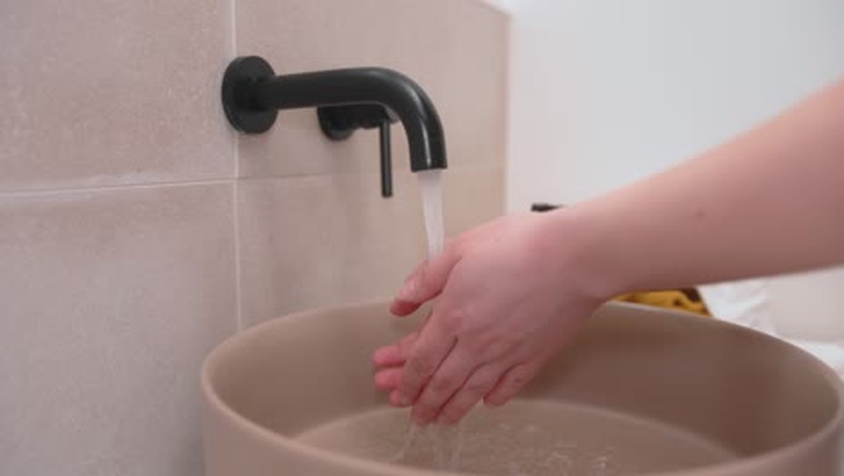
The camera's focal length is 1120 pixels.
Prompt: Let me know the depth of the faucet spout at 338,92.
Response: The depth is 78.9 cm.

